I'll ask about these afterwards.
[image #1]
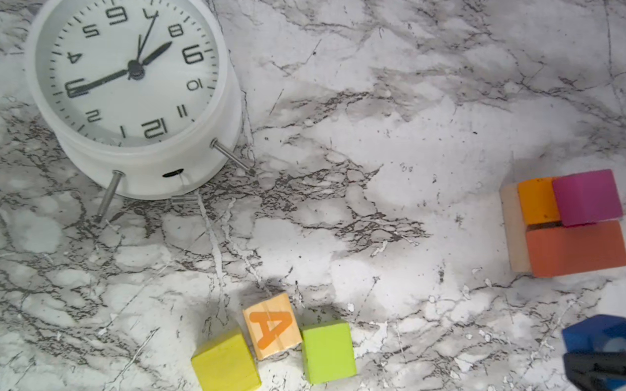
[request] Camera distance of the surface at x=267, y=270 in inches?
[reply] 8.5in
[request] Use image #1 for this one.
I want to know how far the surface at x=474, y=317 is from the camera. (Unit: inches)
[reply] 9.5in
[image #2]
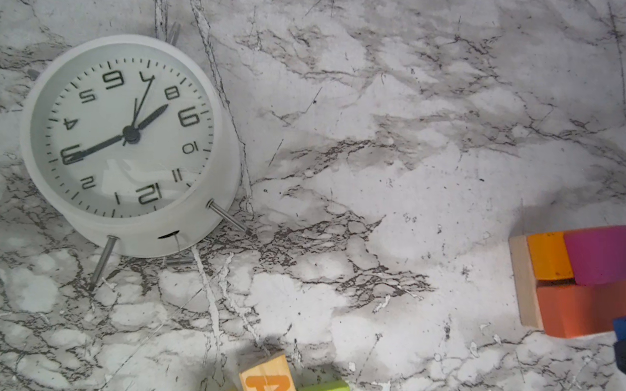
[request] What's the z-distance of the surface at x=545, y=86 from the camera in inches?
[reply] 11.6in
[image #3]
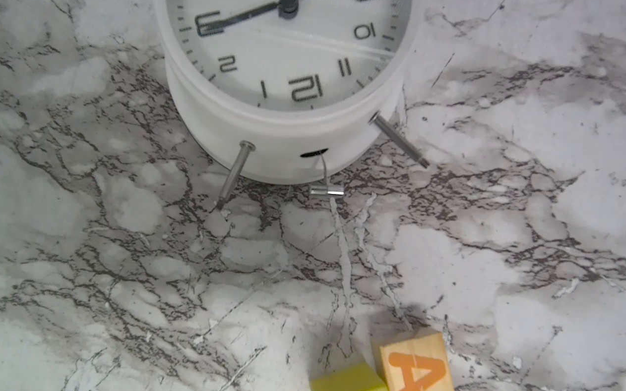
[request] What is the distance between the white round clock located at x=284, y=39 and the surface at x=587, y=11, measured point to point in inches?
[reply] 6.9in
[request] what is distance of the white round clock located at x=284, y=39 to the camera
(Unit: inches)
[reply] 5.4in
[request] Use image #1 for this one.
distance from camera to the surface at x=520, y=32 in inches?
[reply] 12.0in
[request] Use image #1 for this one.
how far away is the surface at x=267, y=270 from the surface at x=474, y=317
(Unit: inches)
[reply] 5.9in
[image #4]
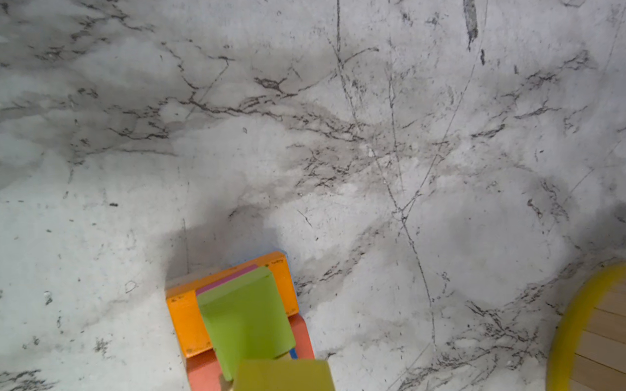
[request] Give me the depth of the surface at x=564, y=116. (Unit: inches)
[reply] 10.8in
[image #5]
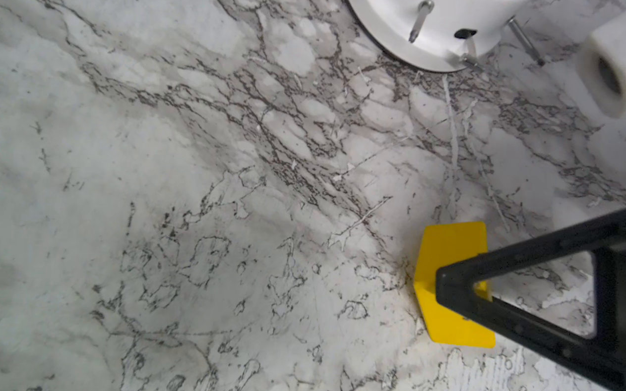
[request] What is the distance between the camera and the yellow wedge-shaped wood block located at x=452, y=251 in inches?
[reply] 6.5in
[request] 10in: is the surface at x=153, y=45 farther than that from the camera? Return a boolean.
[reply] False
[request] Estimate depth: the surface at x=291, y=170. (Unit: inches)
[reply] 6.8in
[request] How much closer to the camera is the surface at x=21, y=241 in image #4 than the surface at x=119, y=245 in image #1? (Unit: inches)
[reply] 2.3in
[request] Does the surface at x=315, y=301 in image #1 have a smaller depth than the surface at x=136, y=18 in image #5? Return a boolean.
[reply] False
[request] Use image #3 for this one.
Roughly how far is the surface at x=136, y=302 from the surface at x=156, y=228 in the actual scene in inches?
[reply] 1.4in
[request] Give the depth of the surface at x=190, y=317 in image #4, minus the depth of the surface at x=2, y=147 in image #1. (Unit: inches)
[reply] -2.0in
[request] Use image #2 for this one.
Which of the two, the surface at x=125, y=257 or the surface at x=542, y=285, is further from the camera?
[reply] The surface at x=542, y=285
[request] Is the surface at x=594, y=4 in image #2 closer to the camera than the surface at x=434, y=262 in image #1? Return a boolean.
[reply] False
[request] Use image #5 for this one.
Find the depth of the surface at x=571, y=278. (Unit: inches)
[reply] 8.7in
